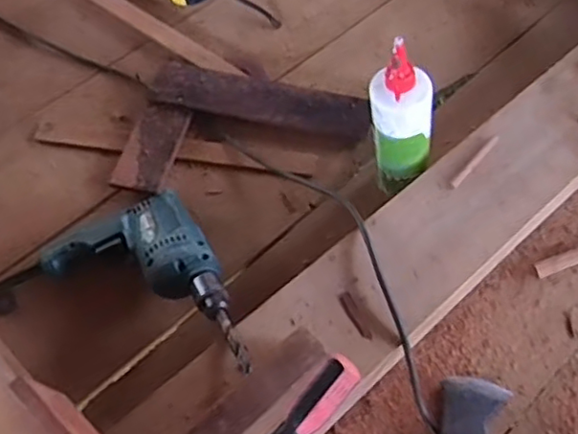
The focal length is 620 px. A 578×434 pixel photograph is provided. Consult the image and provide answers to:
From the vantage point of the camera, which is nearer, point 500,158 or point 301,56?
point 500,158

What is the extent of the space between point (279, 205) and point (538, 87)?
1.159 ft

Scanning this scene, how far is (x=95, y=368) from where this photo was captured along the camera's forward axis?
29.75 inches

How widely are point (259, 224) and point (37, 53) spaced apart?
0.445 meters

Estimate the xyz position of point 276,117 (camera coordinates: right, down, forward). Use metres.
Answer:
(-0.016, -0.133, 0.832)

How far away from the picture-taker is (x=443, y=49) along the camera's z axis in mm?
898

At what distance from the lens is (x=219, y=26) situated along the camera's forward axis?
0.942m

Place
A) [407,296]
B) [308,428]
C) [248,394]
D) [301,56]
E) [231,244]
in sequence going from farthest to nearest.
1. [301,56]
2. [231,244]
3. [407,296]
4. [248,394]
5. [308,428]

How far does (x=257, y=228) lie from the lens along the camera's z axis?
78.9 cm

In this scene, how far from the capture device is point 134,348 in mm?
758

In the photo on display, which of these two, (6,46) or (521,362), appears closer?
(521,362)

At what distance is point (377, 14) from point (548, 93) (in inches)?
13.27

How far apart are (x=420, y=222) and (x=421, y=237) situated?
1.6cm

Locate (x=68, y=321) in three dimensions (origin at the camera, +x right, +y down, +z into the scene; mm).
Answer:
(-246, 117, 759)

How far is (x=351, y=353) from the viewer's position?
2.007ft

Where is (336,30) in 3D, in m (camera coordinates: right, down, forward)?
(0.074, -0.289, 0.945)

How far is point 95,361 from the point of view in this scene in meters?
0.756

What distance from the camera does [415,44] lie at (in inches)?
35.99

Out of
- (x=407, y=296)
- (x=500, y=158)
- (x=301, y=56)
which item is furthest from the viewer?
(x=301, y=56)

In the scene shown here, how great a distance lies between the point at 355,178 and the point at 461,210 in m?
0.183

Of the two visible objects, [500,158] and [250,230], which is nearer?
[500,158]

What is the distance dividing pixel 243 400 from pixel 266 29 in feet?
1.957

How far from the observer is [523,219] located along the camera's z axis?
0.662 m
